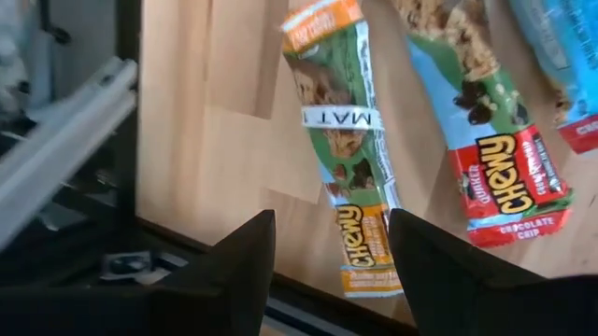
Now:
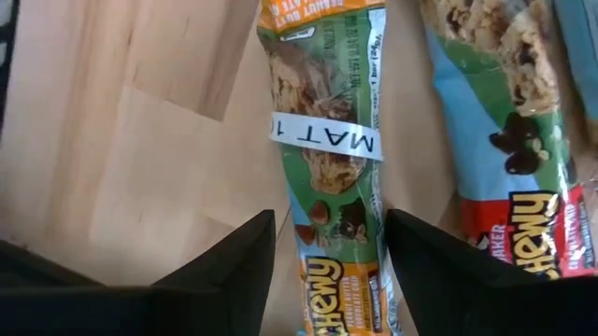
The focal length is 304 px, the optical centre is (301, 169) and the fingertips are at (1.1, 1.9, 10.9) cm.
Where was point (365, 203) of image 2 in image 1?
[370, 161]
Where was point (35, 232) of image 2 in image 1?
[162, 213]
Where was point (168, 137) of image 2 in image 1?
[237, 136]
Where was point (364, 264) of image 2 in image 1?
[377, 206]
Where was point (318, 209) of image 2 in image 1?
[338, 170]
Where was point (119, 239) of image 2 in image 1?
[215, 212]
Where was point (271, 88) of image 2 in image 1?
[297, 91]
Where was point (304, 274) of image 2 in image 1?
[336, 219]
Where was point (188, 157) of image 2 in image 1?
[251, 148]
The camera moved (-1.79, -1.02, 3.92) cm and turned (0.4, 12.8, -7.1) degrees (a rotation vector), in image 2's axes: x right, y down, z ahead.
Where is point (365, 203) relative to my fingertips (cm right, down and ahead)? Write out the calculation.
Match in image 1: (370, 161)
Lens distortion: small
Corrected for the turn = (370, 161) rotated by (-0.4, -12.8, 7.1) degrees = (301, 168)
Parallax in x = 301 - 365 = -64 px
Pixels from centre = 301 - 301 = 0 px
Depth = (focal length * move right - pixels from centre * move ahead) / parallax = (304 * (-1.79) - 0 * 3.92) / (-64) = (-544.16 - 0) / (-64) = -544.16 / (-64) = 8.5 cm
Right of the camera = (x - centre x) * depth / focal length = (365 - 301) * 8.5 / 304 = 1.8 cm
Down from the camera = (y - centre y) * depth / focal length = (203 - 169) * 8.5 / 304 = 1.0 cm
From the fingertips = (right, down, depth) - fingertips = (1.8, 1.0, 8.5) - (1.1, 1.9, 10.9) = (0.7, -0.9, -2.4) cm
Between the fingers? maybe
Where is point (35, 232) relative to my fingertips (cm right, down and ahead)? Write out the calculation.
Match in image 1: (162, 213)
Lens distortion: small
Corrected for the turn = (162, 213) rotated by (-0.4, -12.8, 7.1) degrees = (63, 197)
Parallax in y = 197 - 232 = -35 px
Pixels from centre = 197 - 169 = 28 px
Depth = (focal length * move down - pixels from centre * move ahead) / parallax = (304 * (-1.02) - 28 * 3.92) / (-35) = (-310.08 - 109.76) / (-35) = -419.84 / (-35) = 12.0 cm
Right of the camera ~ -10.7 cm
Down from the camera ~ 2.5 cm
From the fingertips = (right, down, depth) - fingertips = (-10.7, 2.5, 12.0) - (1.1, 1.9, 10.9) = (-11.8, 0.6, 1.1) cm
Between the fingers? no
